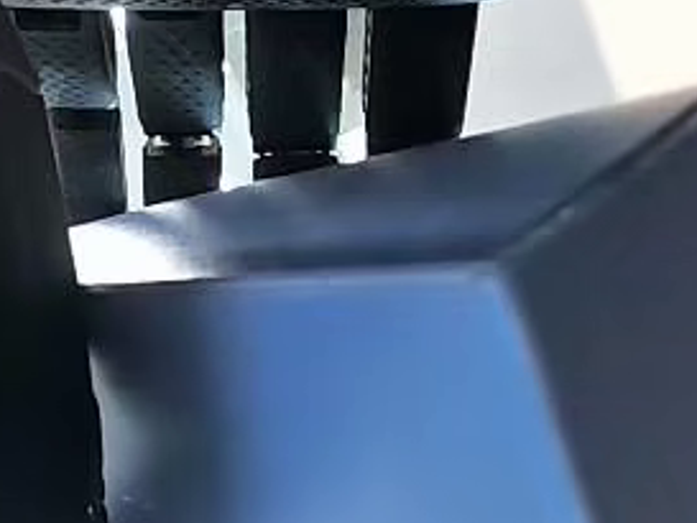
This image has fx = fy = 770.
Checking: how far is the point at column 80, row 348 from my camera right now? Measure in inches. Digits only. 3
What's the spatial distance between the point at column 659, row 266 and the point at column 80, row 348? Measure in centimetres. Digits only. 5
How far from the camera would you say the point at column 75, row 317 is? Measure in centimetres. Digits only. 7
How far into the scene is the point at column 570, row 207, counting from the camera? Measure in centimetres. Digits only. 6
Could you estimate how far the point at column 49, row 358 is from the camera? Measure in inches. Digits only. 3
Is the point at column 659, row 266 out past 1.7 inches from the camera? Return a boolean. true
